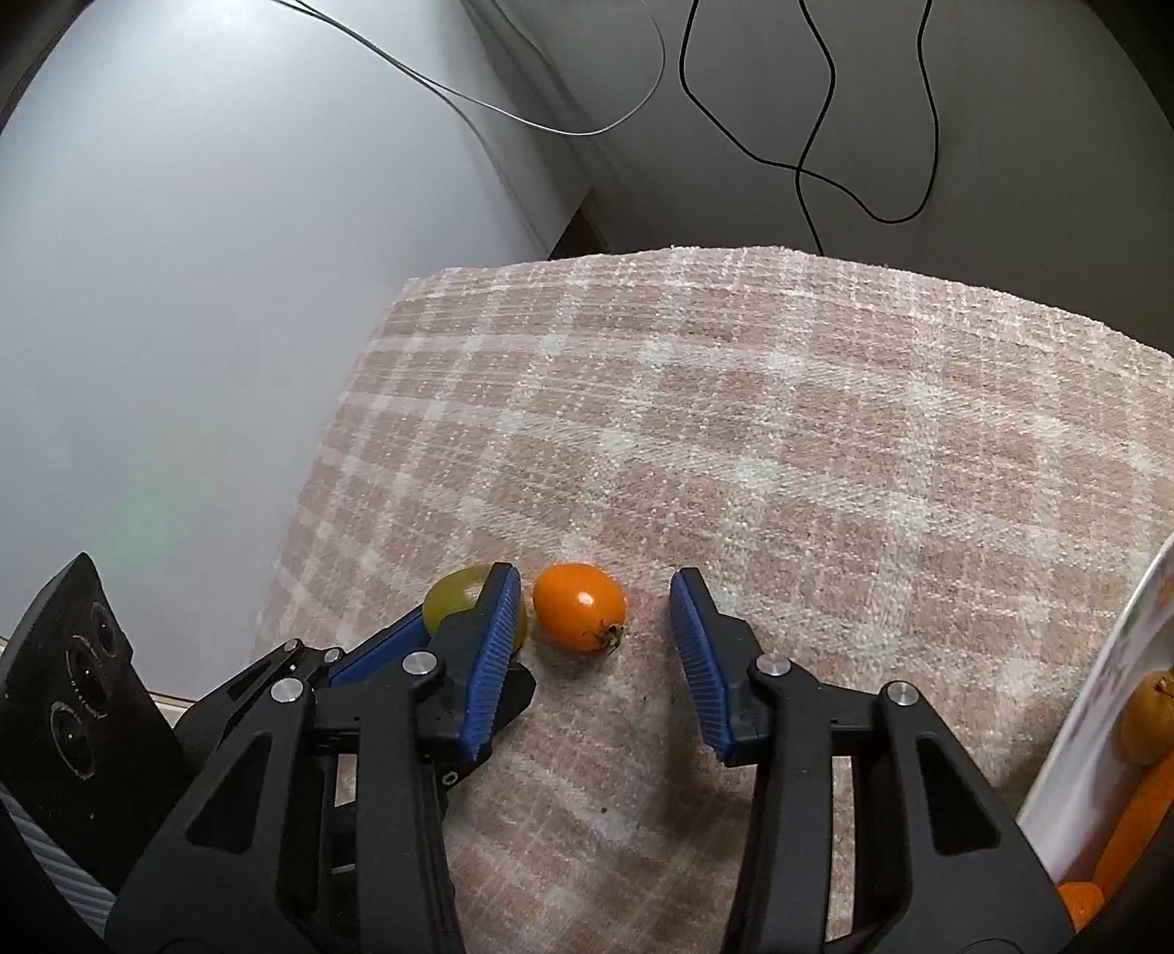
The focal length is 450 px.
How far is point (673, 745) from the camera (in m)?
0.11
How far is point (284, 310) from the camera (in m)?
0.23
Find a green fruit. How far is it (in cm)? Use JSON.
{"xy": [458, 591], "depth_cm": 12.9}
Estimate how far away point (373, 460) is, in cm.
21.5
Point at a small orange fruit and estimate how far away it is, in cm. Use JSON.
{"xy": [580, 607], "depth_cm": 12.0}
